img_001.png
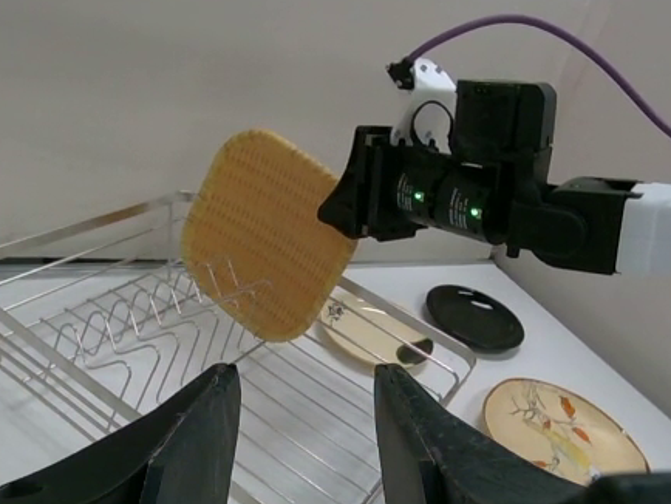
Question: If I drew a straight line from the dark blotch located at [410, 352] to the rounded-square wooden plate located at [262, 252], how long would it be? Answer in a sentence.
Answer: From the dark blotch located at [410, 352] to the rounded-square wooden plate located at [262, 252] it is 245 millimeters.

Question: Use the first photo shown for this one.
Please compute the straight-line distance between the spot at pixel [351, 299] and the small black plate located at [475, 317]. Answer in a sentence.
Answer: The segment joining the spot at pixel [351, 299] and the small black plate located at [475, 317] has a length of 187 millimeters.

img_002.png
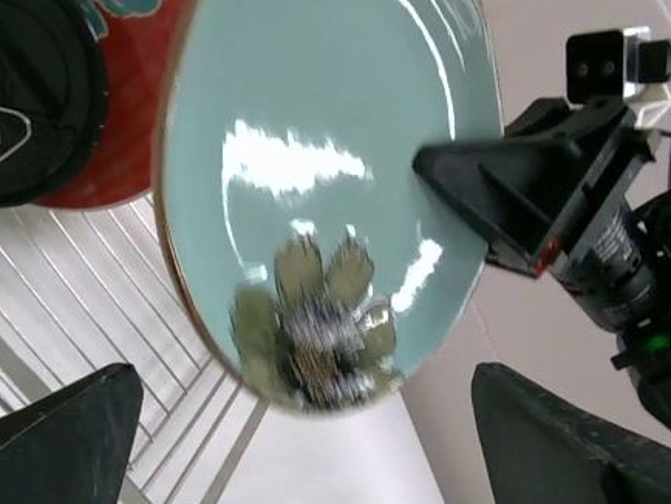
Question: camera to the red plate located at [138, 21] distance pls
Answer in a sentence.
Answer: From the viewpoint of this photo, the red plate located at [138, 21] is 382 millimeters away.

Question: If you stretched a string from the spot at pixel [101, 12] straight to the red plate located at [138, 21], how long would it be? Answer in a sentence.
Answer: distance from the spot at pixel [101, 12] to the red plate located at [138, 21] is roughly 24 millimeters

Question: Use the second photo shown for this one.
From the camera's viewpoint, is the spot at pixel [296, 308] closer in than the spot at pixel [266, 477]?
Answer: yes

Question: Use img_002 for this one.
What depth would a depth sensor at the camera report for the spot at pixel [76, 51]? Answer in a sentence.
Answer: The spot at pixel [76, 51] appears at a camera distance of 361 millimeters.

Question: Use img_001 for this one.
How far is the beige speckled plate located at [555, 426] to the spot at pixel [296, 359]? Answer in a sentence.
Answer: The actual distance between the beige speckled plate located at [555, 426] and the spot at pixel [296, 359] is close to 320 millimeters.

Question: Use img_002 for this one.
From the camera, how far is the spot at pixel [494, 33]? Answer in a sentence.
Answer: Measured from the camera, the spot at pixel [494, 33] is 929 millimeters away.

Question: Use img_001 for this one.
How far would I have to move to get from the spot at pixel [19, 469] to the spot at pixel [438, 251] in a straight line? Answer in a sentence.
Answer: The vector from the spot at pixel [19, 469] to the spot at pixel [438, 251] has a length of 744 millimeters.

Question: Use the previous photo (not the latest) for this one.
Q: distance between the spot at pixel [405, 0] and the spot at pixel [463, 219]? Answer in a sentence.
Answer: A straight line from the spot at pixel [405, 0] to the spot at pixel [463, 219] would be 432 millimeters long.

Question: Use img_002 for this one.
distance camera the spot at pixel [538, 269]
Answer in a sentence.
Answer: The distance from the camera to the spot at pixel [538, 269] is 304 millimeters.

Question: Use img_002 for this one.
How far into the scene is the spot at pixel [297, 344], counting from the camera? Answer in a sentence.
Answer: From where the picture was taken, the spot at pixel [297, 344] is about 234 millimeters away.

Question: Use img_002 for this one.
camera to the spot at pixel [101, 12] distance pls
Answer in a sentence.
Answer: By my estimate, the spot at pixel [101, 12] is 384 millimeters from the camera.

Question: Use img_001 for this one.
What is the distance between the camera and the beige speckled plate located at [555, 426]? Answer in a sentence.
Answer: The beige speckled plate located at [555, 426] appears at a camera distance of 706 millimeters.

